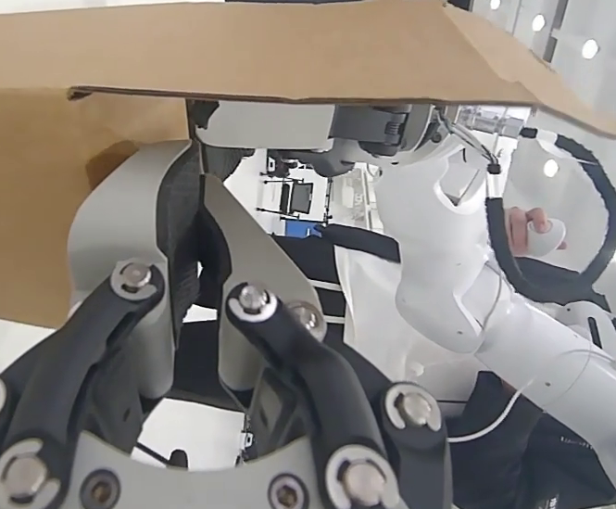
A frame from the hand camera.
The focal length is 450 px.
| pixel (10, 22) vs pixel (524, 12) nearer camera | pixel (10, 22) |
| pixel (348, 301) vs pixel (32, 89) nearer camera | pixel (32, 89) |
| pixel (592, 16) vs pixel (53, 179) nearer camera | pixel (53, 179) |
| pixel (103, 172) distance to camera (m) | 0.099 |
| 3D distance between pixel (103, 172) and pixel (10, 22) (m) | 0.084 |
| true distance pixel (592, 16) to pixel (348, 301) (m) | 7.806 |
